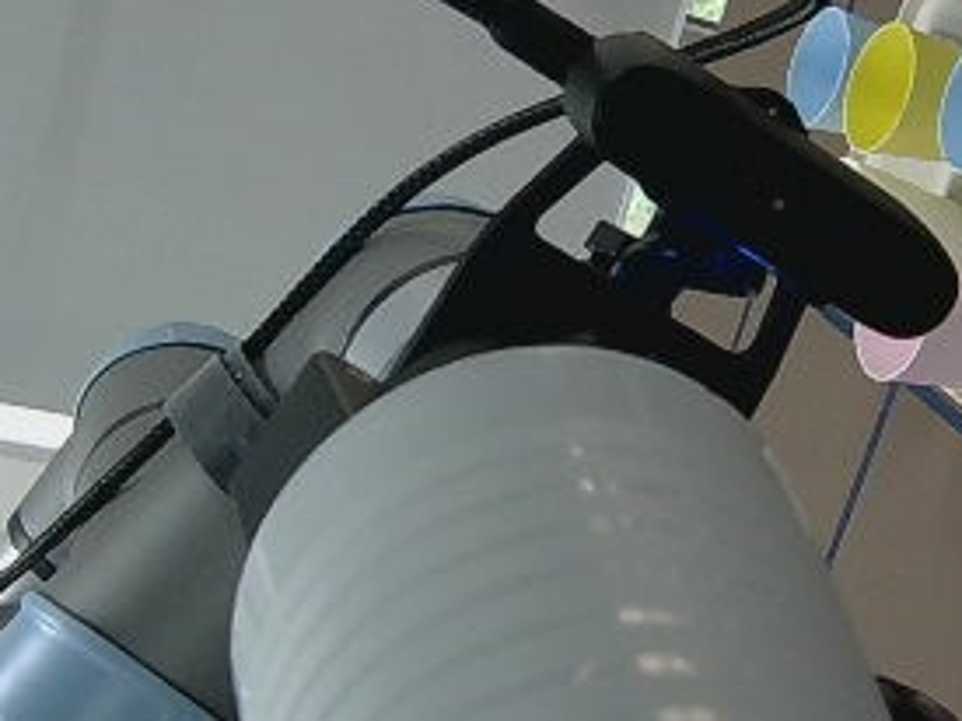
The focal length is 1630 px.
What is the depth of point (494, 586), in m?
0.158
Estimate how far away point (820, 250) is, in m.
0.319
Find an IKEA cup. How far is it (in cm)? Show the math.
Location: (897, 85)
Opposite edges: (885, 153), (911, 30)
Span in pixels = √((911 − 885)² + (153 − 30)²) = 126 px
True span ≈ 7.2 cm
Depth = focal length × true span ÷ span in pixels = 1630 × 7.2 ÷ 126 = 93.1 cm
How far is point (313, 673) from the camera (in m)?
0.160
